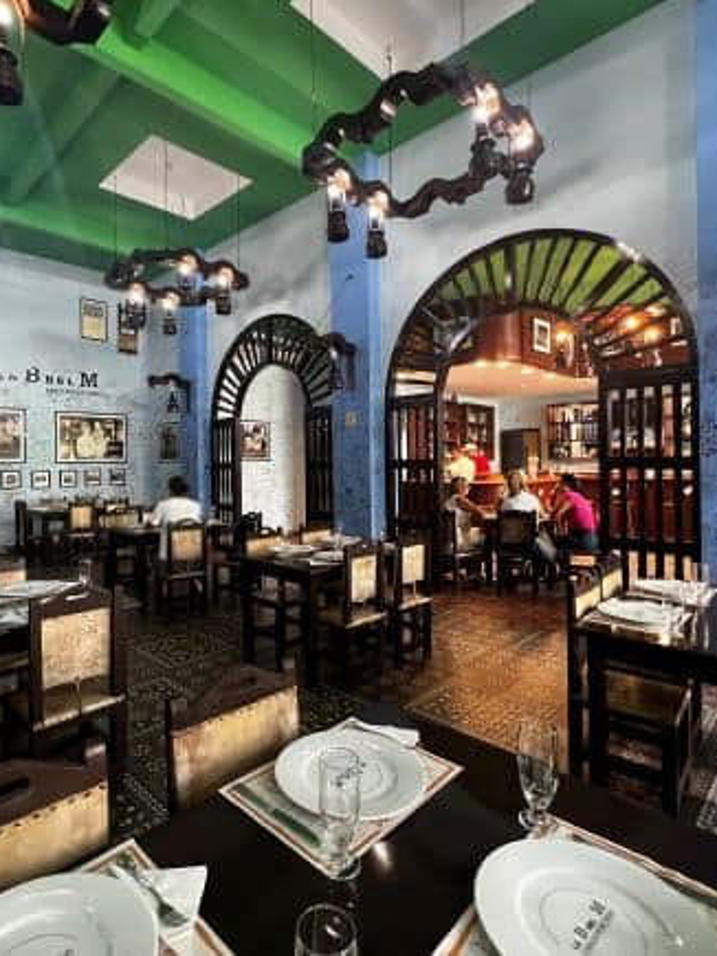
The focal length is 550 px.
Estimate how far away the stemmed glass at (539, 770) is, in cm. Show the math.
Endpoints: (535, 719), (537, 834)
Physical size: about 23.9 cm
Size in the image = sqrt((537 - 535)^2 + (834 - 719)^2) = 115 px
Depth = focal length * physical size / size in the image = 550 * 23.9 / 115 = 114.3 cm
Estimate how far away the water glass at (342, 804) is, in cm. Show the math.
Endpoints: (339, 746), (339, 876)
Physical size: about 22.9 cm
Size in the image = 876 - 746 = 130 px
Depth = focal length * physical size / size in the image = 550 * 22.9 / 130 = 96.9 cm
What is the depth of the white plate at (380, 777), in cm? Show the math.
Endpoints: (274, 761), (429, 782)
Physical size: about 36.8 cm
Size in the image = sqrt((429 - 274)^2 + (782 - 761)^2) = 156 px
Depth = focal length * physical size / size in the image = 550 * 36.8 / 156 = 129.7 cm
